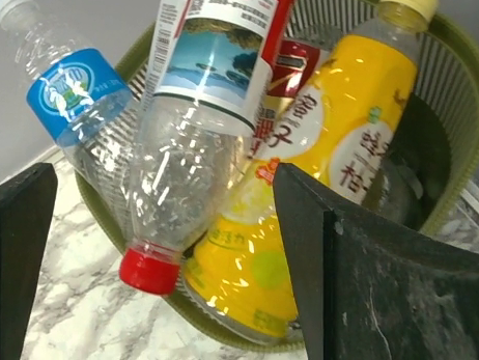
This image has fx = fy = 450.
> Measuring in pixels up from the bottom edge of the photo, is the blue label located at x=83, y=79 at a greater height than the yellow bottle located at x=330, y=138?
yes
> From which side should air be blown at the blue label located at x=83, y=79 to move it away from the photo's middle, right or left?
right
> Starting your eye at the blue label located at x=83, y=79 in the image and moving it to the yellow bottle located at x=330, y=138, does your gaze move left or right?
right
> Going by the picture, should the yellow bottle located at x=330, y=138 be shifted right or left to make it more off-centre?
right
